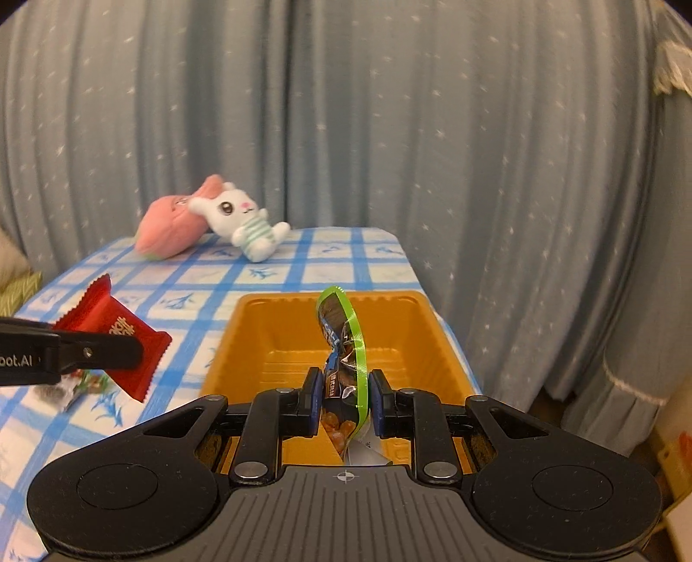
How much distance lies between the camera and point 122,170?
0.711 m

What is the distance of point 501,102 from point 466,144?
199 millimetres

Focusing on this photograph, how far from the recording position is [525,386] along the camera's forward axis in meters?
1.060

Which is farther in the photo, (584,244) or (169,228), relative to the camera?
(584,244)

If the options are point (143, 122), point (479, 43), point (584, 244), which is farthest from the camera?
point (584, 244)

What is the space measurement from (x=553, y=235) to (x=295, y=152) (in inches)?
30.79

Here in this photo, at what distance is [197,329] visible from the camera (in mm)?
401

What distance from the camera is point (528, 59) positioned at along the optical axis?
605 mm

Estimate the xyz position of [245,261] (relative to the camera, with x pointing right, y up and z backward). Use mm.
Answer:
(-189, 73, -599)

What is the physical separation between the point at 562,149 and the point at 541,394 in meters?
1.015

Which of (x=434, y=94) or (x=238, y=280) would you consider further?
(x=434, y=94)

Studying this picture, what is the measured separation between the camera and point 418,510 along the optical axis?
1.80 inches

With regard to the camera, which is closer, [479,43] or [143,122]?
[479,43]

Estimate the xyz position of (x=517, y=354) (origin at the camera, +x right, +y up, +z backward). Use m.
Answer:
(0.622, -0.197, -1.037)

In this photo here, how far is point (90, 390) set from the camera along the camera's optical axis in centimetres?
27.6

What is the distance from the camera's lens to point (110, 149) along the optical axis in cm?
67.8

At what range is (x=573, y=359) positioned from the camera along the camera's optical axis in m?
1.045

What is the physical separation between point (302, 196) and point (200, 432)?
77.3 centimetres

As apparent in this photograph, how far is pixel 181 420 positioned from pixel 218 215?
0.522 m

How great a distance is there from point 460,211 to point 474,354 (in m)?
0.576

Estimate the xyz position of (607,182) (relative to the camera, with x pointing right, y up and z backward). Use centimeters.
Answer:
(77.0, 34.3, -67.2)

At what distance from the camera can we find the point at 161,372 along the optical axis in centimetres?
32.4

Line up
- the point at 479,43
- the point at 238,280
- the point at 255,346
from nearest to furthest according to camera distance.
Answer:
the point at 255,346, the point at 238,280, the point at 479,43
